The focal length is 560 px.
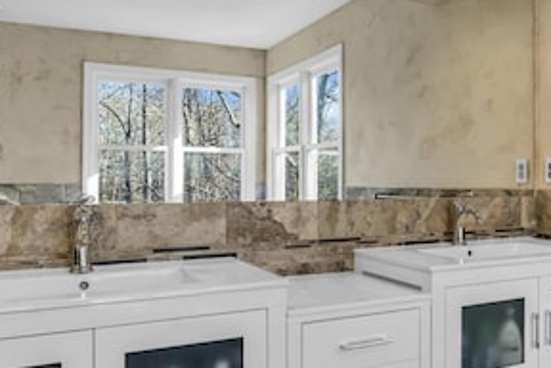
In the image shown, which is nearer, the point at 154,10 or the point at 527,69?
the point at 154,10

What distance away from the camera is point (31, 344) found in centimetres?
131

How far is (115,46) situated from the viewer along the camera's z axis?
1855mm

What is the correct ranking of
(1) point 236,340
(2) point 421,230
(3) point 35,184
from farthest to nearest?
(2) point 421,230
(3) point 35,184
(1) point 236,340

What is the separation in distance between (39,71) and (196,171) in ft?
1.81

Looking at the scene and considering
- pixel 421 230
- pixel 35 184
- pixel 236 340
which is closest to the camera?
pixel 236 340

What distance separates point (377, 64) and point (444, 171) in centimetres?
57

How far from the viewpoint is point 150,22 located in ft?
6.24

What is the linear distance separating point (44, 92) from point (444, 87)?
163cm

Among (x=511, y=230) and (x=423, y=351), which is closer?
(x=423, y=351)

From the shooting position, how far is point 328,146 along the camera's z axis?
2.11 metres

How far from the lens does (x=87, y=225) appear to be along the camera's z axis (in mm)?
1777

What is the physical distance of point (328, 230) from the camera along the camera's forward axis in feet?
7.04

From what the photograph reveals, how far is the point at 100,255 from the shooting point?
1.84 meters

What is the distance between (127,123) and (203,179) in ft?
0.99

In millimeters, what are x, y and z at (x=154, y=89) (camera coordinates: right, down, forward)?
(-385, -308, 1880)

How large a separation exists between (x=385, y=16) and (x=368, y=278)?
43.2 inches

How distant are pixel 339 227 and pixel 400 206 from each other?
1.04 feet

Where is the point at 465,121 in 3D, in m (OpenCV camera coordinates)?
(0.89, -0.29, 2.50)

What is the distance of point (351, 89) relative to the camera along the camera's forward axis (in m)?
2.20

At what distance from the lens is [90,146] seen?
5.99ft

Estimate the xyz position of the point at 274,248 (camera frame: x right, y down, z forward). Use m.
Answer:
(0.01, 0.24, 2.06)

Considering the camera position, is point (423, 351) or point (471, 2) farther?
point (471, 2)
